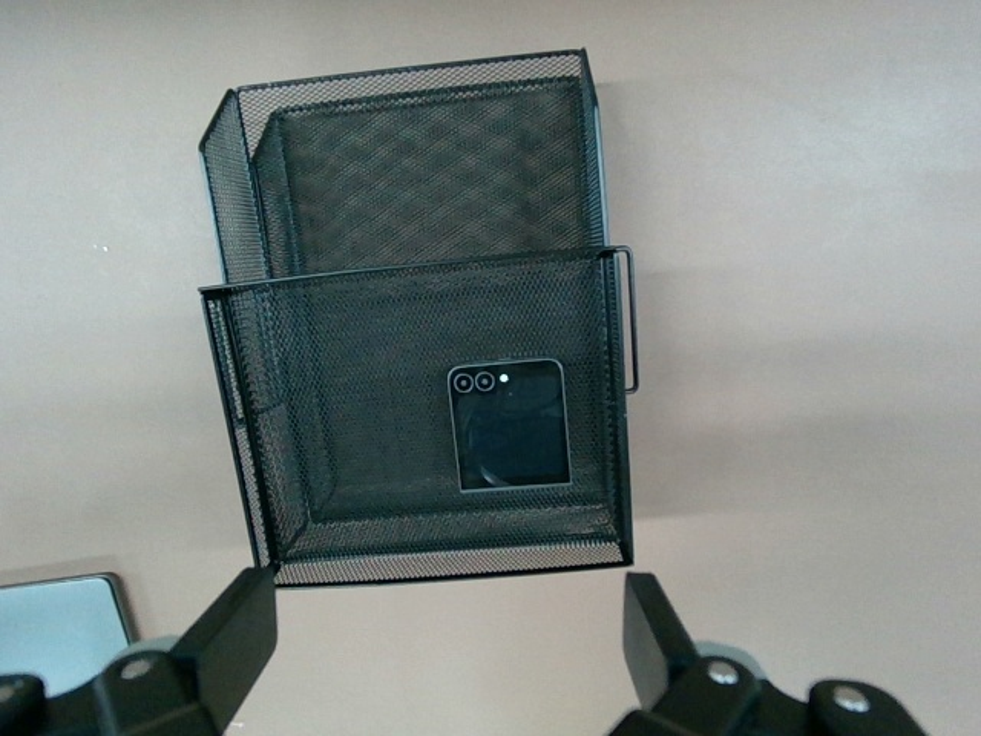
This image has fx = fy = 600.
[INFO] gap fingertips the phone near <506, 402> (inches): 8
